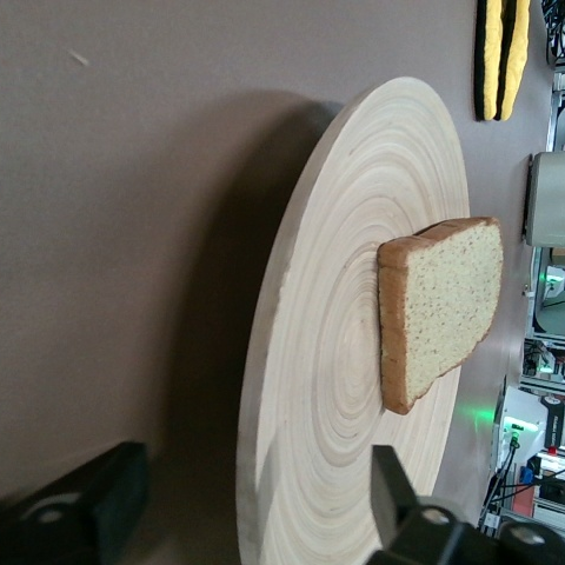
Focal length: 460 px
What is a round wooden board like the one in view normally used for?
It is normally used for cutting or serving food.
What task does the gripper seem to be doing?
Handling a slice of bread
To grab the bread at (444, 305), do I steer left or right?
right
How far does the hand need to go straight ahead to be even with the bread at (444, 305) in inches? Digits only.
5.9
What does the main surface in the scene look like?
It is a plain, smooth, greyish-brown tabletop.
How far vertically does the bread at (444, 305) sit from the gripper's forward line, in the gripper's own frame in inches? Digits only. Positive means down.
-1.5
